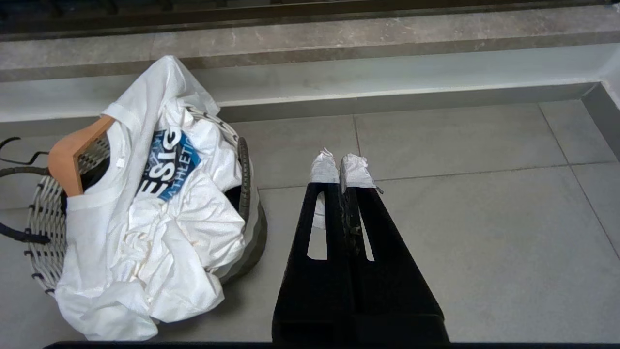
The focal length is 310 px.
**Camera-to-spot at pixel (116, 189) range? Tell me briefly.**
Maybe 51.8 centimetres.

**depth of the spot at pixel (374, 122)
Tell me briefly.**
95.0 centimetres, roughly.

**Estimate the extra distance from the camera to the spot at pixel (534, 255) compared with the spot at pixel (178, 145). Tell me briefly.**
Roughly 20.6 centimetres.

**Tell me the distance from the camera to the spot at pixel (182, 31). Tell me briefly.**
Depth: 75.2 centimetres.

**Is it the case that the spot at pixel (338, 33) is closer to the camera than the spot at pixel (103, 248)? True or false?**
False

